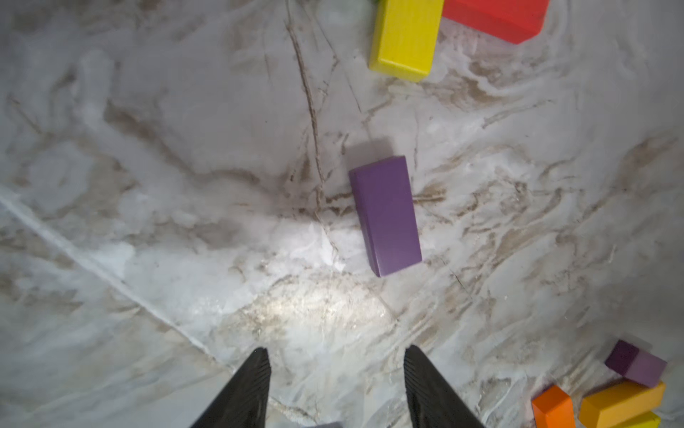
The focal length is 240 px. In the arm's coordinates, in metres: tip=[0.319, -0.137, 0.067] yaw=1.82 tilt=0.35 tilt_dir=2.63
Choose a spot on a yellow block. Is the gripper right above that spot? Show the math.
Yellow block: pixel (407, 21)
Spot straight below the gripper: (315, 288)
Offset right in the image ~ 0.044 m
Offset up in the image ~ 0.132 m
Image right, in the arm's axes = (cos(yaw), sin(yaw)) = (cos(1.82), sin(1.82)) = (-0.247, 0.969)
Image up, in the arm's axes = (-sin(yaw), cos(yaw)) = (-0.969, -0.247)
Move = offset right * image right + offset up * image up = 0.044 * (-0.247, 0.969) + 0.132 * (-0.969, -0.247) = (-0.139, 0.010) m
Target = tip + move = (0.319, -0.137) + (-0.139, 0.010) = (0.180, -0.127) m
Distance to move = sqrt((-0.139)**2 + 0.010**2) = 0.139 m
Lined up (within 0.02 m)? 0.139 >= 0.02, so no
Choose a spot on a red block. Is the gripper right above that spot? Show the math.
Red block: pixel (511, 20)
Spot straight below the gripper: (315, 288)
Offset right in the image ~ 0.103 m
Offset up in the image ~ 0.139 m
Image right, in the arm's axes = (cos(yaw), sin(yaw)) = (cos(1.82), sin(1.82)) = (-0.247, 0.969)
Image up, in the arm's axes = (-sin(yaw), cos(yaw)) = (-0.969, -0.247)
Move = offset right * image right + offset up * image up = 0.103 * (-0.247, 0.969) + 0.139 * (-0.969, -0.247) = (-0.160, 0.065) m
Target = tip + move = (0.319, -0.137) + (-0.160, 0.065) = (0.159, -0.072) m
Distance to move = sqrt((-0.160)**2 + 0.065**2) = 0.173 m
Lined up (within 0.02 m)? 0.173 >= 0.02, so no
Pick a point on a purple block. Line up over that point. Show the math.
Purple block: pixel (381, 184)
Spot straight below the gripper: (315, 288)
Offset right in the image ~ 0.034 m
Offset up in the image ~ 0.060 m
Image right, in the arm's axes = (cos(yaw), sin(yaw)) = (cos(1.82), sin(1.82)) = (-0.247, 0.969)
Image up, in the arm's axes = (-sin(yaw), cos(yaw)) = (-0.969, -0.247)
Move = offset right * image right + offset up * image up = 0.034 * (-0.247, 0.969) + 0.060 * (-0.969, -0.247) = (-0.067, 0.018) m
Target = tip + move = (0.319, -0.137) + (-0.067, 0.018) = (0.252, -0.119) m
Distance to move = sqrt((-0.067)**2 + 0.018**2) = 0.069 m
Lined up to begin with (within 0.02 m)? 0.069 >= 0.02, so no
